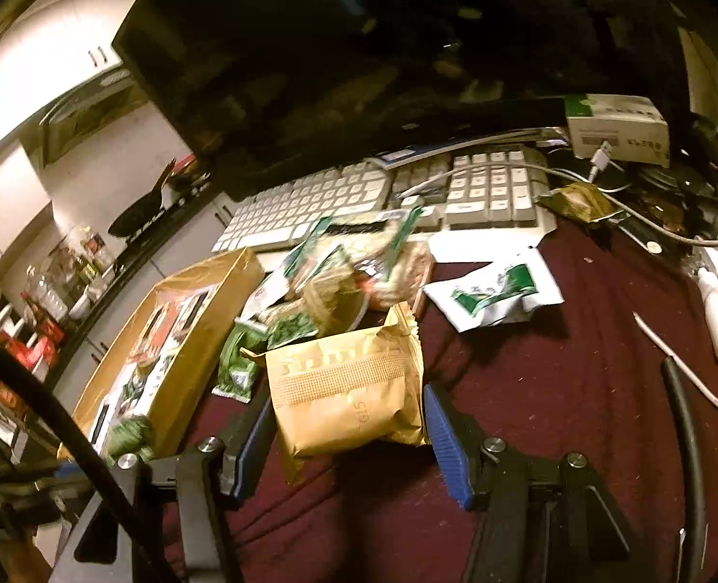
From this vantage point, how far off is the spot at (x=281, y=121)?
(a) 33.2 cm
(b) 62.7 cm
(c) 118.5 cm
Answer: a
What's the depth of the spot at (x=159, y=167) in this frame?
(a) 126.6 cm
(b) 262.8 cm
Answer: a
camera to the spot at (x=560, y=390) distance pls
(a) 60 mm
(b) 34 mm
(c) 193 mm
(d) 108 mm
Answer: d
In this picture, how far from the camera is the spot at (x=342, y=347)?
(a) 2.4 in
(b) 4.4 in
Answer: b
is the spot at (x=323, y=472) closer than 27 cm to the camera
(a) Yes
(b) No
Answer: a
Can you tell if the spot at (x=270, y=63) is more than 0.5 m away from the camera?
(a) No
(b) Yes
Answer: a
